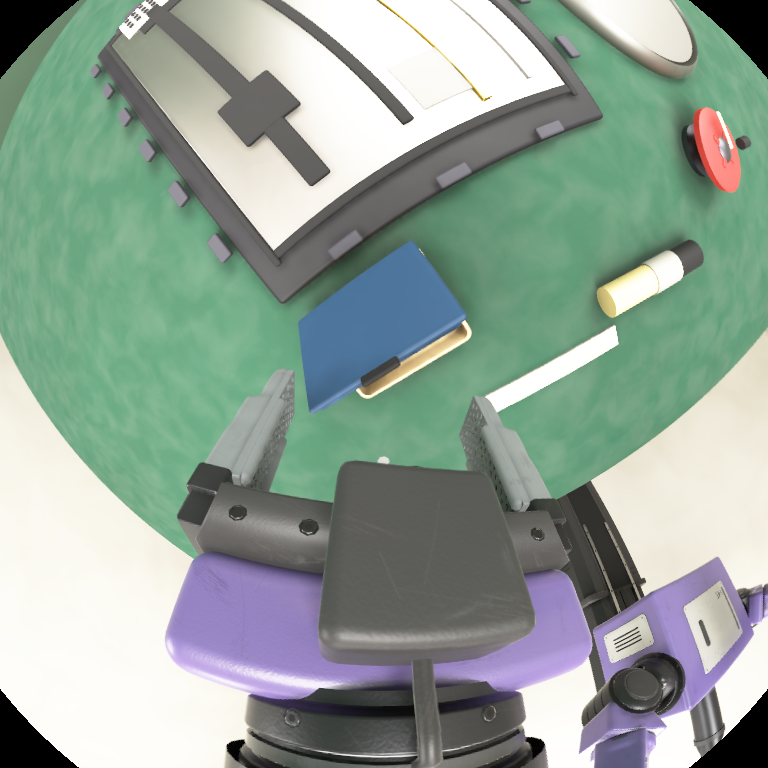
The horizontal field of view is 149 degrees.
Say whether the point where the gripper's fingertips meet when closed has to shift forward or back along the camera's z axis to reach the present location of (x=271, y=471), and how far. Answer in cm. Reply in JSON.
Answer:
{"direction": "back", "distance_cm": 4.3}

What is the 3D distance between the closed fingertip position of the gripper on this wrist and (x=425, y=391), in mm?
107

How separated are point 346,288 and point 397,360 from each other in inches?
3.06

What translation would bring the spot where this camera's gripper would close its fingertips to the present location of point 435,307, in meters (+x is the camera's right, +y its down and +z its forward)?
(0.026, -0.049, -0.017)

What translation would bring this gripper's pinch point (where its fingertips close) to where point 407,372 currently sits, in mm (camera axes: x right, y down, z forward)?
(19, -20, 67)

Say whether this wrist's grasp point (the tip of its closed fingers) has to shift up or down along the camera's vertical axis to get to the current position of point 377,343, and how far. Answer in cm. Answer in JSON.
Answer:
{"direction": "up", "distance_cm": 3.2}

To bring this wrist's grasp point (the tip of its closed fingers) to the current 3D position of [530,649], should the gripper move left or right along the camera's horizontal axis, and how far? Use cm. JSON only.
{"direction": "right", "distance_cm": 3.1}

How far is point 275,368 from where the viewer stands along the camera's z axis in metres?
0.252

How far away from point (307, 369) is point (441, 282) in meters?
0.092

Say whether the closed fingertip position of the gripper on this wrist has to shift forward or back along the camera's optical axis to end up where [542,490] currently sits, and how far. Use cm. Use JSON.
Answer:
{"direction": "back", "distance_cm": 6.2}

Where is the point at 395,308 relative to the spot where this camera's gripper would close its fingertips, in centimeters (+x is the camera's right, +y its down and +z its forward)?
(0.7, -5.2, -0.3)

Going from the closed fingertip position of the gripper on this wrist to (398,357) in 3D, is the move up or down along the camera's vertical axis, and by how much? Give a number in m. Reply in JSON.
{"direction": "up", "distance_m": 0.024}

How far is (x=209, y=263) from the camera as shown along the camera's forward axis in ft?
0.672

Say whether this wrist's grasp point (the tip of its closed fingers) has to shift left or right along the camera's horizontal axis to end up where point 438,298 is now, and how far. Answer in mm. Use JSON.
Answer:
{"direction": "right", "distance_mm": 28}

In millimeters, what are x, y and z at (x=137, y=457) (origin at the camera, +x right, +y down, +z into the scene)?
(-378, 113, 333)

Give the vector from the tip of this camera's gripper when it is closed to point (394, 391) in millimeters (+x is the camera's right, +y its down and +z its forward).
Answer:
(10, -5, 101)

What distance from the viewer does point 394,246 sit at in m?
0.200

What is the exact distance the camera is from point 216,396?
0.883ft

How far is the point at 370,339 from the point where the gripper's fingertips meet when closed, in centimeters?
3.6

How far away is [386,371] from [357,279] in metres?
0.079
